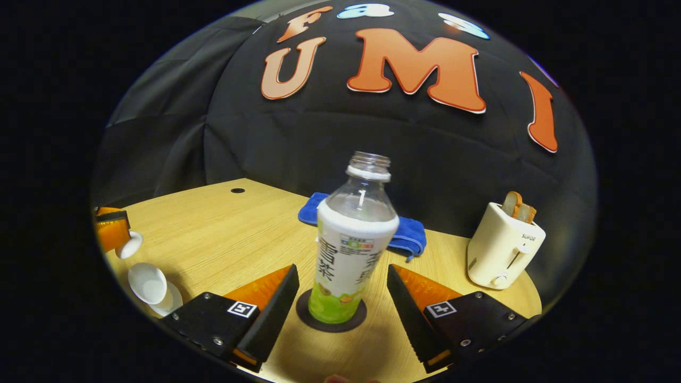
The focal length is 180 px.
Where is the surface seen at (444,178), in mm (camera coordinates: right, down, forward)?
(241, -45, 352)

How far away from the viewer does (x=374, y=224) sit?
0.316ft

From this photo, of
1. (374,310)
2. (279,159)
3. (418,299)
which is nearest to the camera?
(418,299)

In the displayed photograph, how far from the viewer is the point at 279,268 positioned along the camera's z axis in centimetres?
23.6

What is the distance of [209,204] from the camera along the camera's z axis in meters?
0.379

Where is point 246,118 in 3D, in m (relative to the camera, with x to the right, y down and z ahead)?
(-0.362, -0.329, 0.510)

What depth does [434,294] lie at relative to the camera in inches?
3.30

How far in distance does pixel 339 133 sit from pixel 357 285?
1.316 feet

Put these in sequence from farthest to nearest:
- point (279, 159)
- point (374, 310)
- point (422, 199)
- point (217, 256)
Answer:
1. point (279, 159)
2. point (422, 199)
3. point (217, 256)
4. point (374, 310)

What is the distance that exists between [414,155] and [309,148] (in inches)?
11.46

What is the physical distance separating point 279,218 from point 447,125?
18.18 inches

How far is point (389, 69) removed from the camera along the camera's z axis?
29.4cm

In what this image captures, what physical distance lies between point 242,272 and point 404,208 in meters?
0.397

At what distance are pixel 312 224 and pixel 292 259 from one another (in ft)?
0.444

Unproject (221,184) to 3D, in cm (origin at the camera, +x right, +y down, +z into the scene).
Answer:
(-46.5, -5.1, 54.2)

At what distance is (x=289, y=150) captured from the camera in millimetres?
508

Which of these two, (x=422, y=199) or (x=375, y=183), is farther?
(x=422, y=199)

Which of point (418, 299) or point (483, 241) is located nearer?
point (418, 299)

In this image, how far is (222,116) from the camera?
20.29 inches

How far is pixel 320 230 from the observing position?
110mm

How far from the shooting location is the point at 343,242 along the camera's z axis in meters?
0.098

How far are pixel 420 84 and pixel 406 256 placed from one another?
0.430 m
